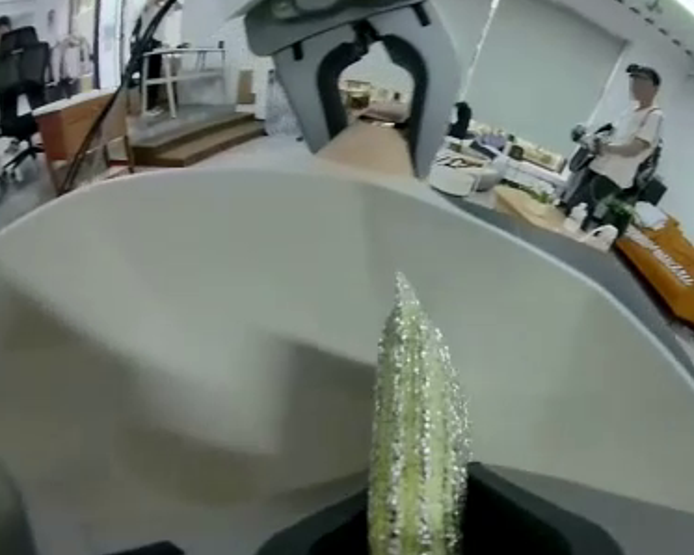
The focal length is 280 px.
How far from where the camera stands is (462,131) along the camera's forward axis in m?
3.441

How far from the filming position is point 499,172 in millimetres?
3059

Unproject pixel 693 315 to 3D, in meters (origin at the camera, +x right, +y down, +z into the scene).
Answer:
(3.035, 0.192, 1.272)

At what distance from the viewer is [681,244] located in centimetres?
162.9

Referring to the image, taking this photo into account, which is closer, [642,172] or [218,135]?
[642,172]

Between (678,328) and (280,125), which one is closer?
(678,328)

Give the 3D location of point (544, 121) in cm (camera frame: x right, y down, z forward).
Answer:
(252.1, -233.8, 313.2)

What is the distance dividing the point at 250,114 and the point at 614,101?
15.930ft

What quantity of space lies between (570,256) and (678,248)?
3.307 meters

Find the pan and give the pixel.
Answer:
(179, 323)

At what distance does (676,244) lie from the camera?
5.553ft

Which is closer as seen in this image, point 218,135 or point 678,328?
point 678,328

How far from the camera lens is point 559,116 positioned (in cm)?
299.6

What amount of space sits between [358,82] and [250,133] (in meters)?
1.480

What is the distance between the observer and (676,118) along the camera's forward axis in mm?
1868

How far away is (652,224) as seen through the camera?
205.7 cm

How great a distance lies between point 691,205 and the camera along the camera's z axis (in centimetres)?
165.2

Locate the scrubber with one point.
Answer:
(413, 546)

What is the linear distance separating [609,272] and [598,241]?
1.141m
